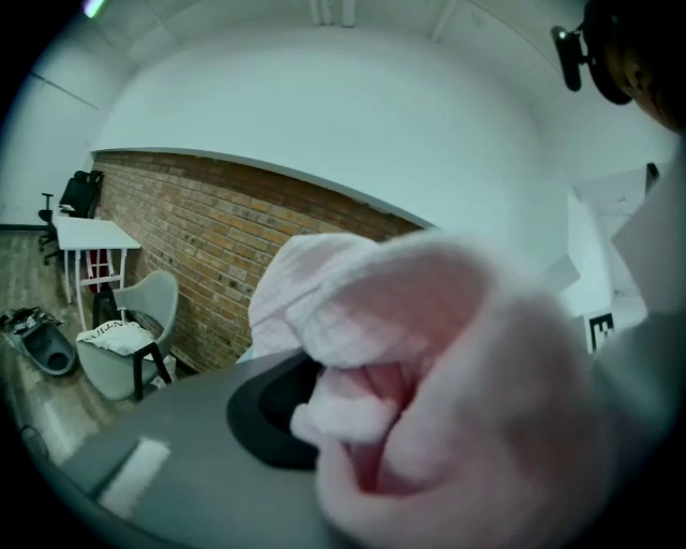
Depth to the spot at pixel (238, 167), please. Use centimetres. Round it. Leave out the unit.
=> 67
Check if the spot at pixel (208, 219) is closer to camera than the spot at pixel (474, 157).
=> no
How far is the spot at pixel (465, 165) away from the spot at pixel (239, 316)? Use centimetres. Round it. Leave out the unit.
=> 132
need distance the spot at pixel (464, 196) to the spot at pixel (208, 219)
Use centimetres. Round it. Leave out the unit.
=> 124
Find out if the spot at pixel (465, 165) is farther than 100 cm from the camera
=> no
Estimate the distance from the camera to the spot at pixel (464, 196). Use centimetres. Round it. Leave out the unit.
=> 57
